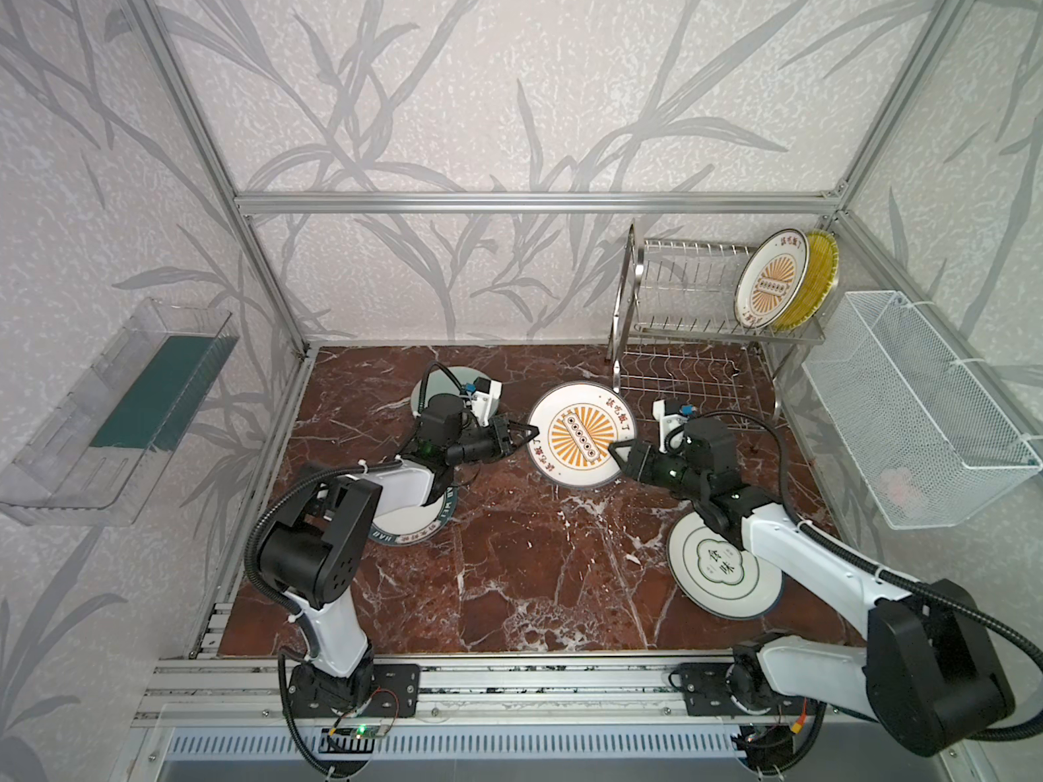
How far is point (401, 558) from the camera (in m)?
0.894
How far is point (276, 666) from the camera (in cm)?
71.1
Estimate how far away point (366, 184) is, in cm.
96.0
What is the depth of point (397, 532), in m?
0.910
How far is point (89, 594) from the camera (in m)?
0.662
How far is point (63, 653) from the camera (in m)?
0.623
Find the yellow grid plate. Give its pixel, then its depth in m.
(824, 257), 0.807 m
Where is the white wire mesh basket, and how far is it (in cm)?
(949, 460), 61.2 cm
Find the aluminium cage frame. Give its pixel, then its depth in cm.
(245, 204), 96.1 cm
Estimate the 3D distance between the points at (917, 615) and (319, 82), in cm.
108.1
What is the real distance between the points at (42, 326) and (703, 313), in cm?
123.7
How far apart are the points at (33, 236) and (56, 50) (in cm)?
24.5
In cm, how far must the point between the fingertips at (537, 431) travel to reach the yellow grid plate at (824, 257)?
56.3
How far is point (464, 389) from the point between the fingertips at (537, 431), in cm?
15.4
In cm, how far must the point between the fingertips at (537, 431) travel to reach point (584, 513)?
20.1
